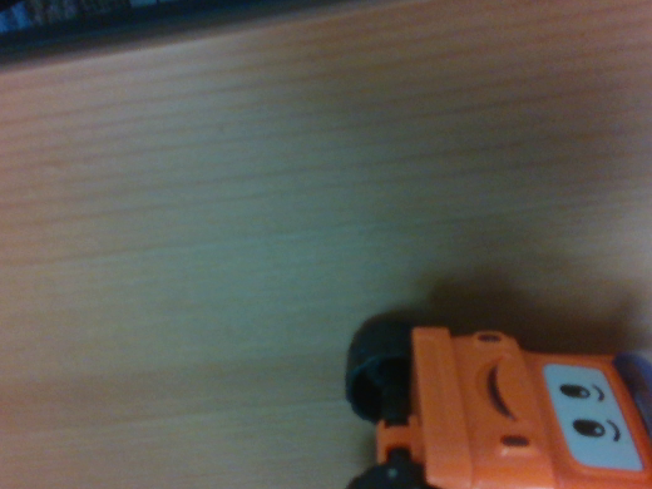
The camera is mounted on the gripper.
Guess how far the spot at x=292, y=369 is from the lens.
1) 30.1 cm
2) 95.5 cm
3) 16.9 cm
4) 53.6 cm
3
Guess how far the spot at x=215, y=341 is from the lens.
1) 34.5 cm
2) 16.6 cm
2
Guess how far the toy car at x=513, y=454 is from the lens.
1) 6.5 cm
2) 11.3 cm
2
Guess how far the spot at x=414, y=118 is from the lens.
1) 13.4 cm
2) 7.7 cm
1
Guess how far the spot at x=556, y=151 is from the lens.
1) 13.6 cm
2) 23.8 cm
1
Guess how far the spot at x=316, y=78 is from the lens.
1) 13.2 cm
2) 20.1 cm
1
